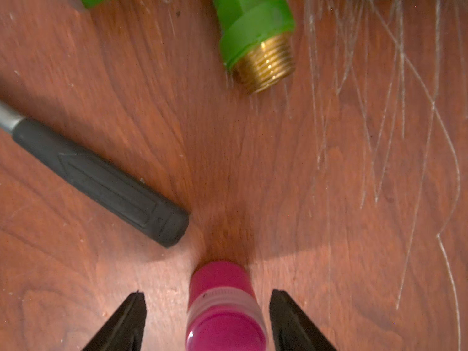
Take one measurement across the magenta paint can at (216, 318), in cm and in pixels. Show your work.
Actual span ≈ 3.0 cm
Opposite edges: (187, 318), (263, 318)
Apparent span = 263 - 187 = 76 px
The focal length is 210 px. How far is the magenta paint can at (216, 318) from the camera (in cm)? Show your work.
Depth = focal length · actual span / apparent span = 210 · 3.0 / 76 = 8.3 cm
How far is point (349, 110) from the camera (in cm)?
9.9
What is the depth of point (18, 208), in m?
0.103
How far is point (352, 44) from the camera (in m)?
0.093
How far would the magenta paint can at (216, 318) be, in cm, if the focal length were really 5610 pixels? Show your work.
Depth = focal length · actual span / apparent span = 5610 · 3.0 / 76 = 221.4 cm
